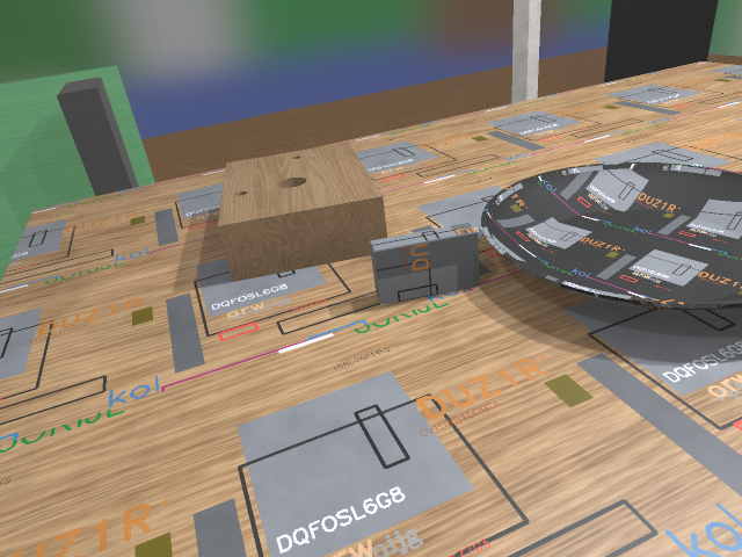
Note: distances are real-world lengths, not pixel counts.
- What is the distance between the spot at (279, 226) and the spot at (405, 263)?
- 118 mm
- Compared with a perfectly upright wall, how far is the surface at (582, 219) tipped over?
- 89 deg
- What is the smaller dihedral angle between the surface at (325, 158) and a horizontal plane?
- 0 deg
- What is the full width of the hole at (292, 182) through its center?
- 27 mm
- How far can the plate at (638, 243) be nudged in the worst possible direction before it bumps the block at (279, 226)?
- 79 mm
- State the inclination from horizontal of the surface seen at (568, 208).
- 28 deg
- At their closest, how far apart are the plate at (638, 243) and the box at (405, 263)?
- 10 mm
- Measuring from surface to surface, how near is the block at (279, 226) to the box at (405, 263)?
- 64 mm
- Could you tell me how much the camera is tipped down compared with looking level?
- 30 deg
